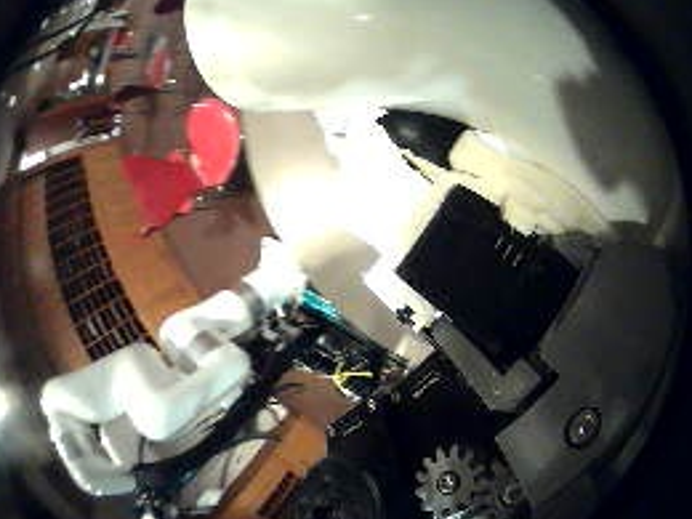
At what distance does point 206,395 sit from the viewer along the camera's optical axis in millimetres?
194

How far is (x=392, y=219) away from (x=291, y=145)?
7.89 inches

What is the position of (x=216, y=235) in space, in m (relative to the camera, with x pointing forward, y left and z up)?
(1.738, 1.243, 0.237)

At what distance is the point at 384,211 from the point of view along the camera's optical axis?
257 mm

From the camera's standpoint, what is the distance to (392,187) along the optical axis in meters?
0.241

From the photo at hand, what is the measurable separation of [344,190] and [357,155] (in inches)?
1.95

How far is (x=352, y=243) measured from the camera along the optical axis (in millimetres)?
320

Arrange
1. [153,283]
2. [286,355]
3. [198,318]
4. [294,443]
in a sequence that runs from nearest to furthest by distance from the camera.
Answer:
[198,318] < [286,355] < [153,283] < [294,443]

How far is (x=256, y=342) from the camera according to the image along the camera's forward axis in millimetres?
571

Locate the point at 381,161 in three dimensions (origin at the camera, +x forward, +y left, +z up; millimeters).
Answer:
(234, -45, 119)

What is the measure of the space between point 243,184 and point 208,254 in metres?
1.048

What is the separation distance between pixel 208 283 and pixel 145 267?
107.7 cm

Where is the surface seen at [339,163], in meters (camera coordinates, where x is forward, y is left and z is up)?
(0.275, 0.007, 0.137)

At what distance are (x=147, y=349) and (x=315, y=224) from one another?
347mm

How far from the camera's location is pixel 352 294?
0.358 meters

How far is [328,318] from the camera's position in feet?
1.824

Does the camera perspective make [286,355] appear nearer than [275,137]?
No

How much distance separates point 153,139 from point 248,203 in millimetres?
1954

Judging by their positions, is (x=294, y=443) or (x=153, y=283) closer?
(x=153, y=283)

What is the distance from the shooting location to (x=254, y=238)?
1.530 m

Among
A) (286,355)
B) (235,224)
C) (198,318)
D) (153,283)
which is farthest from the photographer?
(153,283)

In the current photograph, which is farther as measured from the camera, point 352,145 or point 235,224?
point 235,224

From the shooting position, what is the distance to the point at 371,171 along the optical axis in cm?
24.5
